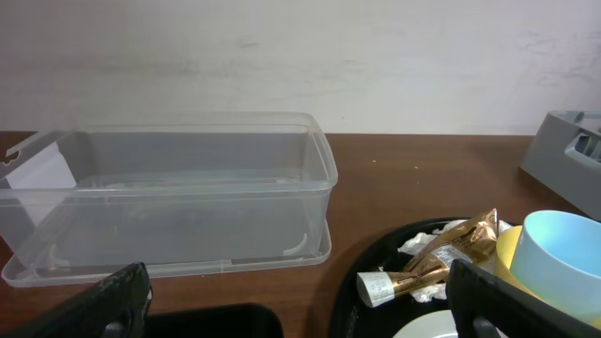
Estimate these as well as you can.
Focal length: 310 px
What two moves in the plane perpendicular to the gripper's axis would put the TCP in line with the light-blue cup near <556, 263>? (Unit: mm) 187 mm to the right, 86 mm down
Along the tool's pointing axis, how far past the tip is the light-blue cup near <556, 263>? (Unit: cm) roughly 9.8 cm
